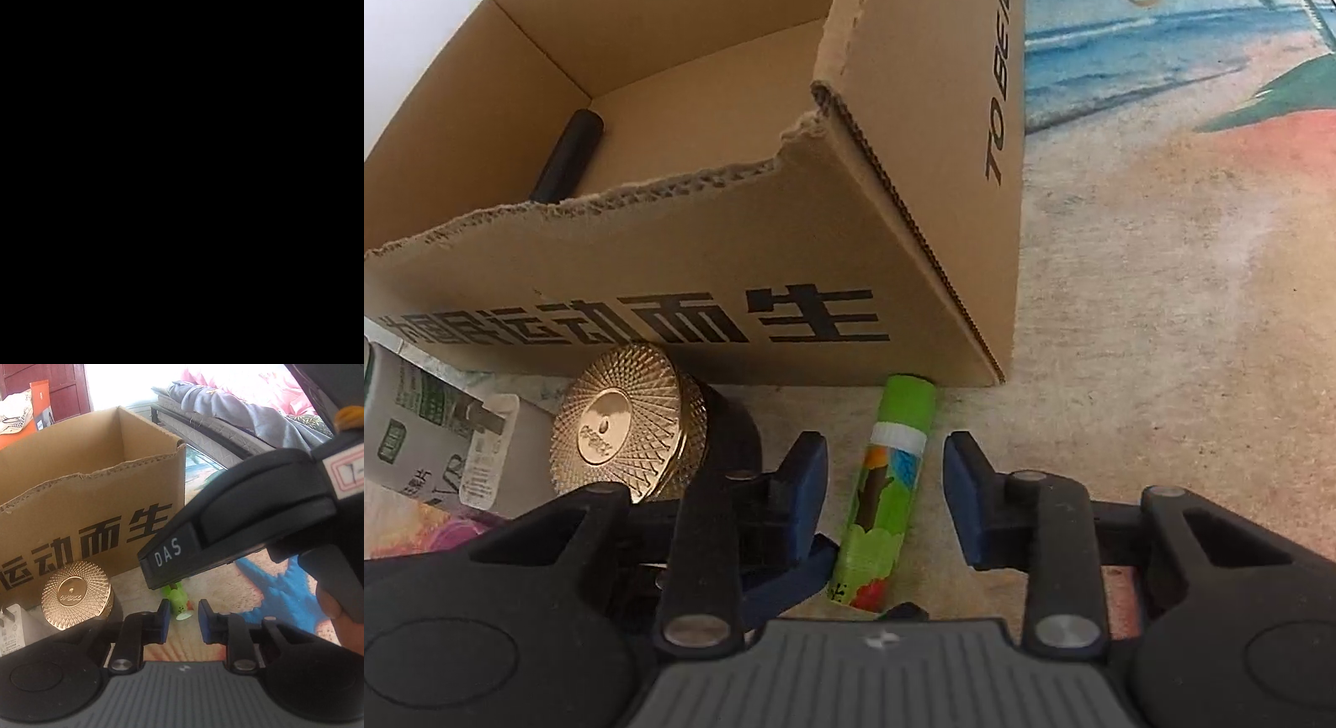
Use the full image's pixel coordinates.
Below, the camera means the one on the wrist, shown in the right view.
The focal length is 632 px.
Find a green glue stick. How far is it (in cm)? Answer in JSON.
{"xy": [881, 501], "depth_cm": 15.4}
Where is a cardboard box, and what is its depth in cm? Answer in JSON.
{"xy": [704, 255], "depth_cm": 12.4}
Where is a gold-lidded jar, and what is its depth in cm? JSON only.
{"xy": [620, 424], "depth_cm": 16.7}
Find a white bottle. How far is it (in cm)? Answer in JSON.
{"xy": [369, 424], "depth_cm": 16.7}
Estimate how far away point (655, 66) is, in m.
0.360
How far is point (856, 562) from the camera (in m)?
0.142
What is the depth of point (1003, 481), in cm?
10.3
